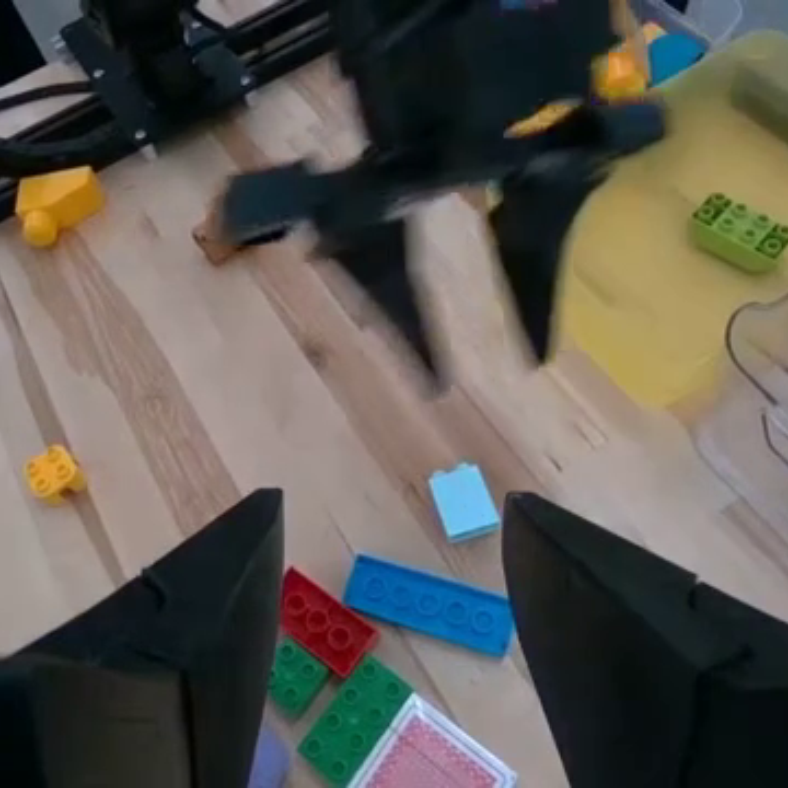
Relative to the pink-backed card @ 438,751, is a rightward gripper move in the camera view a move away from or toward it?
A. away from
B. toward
B
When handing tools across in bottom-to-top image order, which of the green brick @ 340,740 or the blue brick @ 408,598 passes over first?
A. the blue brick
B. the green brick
B
